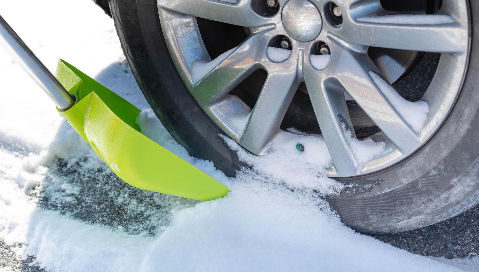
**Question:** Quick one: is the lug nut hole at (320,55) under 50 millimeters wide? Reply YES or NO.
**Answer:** YES.

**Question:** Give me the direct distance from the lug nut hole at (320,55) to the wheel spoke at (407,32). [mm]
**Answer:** 138 millimeters.

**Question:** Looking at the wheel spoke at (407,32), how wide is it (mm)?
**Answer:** 45 millimeters.

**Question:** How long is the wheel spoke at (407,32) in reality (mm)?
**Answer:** 170 millimeters.

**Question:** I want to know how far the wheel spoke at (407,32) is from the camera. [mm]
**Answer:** 825 millimeters.

